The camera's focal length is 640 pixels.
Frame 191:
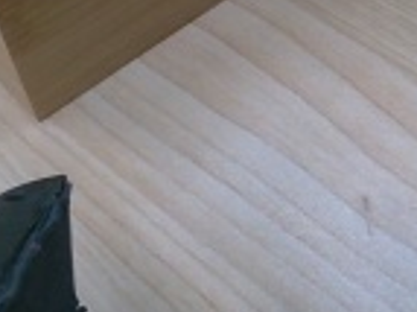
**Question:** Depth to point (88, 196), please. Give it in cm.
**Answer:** 14.6cm

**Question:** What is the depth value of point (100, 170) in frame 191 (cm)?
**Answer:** 15.0cm

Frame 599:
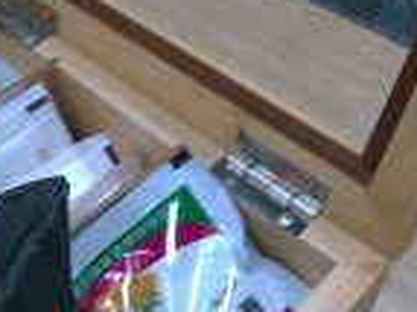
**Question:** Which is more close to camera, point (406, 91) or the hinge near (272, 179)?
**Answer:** Point (406, 91)

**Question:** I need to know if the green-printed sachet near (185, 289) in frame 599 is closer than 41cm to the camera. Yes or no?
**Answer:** Yes

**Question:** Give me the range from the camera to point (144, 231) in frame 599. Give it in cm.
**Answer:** 20.8cm

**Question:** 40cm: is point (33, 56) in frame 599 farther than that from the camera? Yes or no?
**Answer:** No

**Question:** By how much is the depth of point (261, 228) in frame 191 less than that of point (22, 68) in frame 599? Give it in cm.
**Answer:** 13.4cm

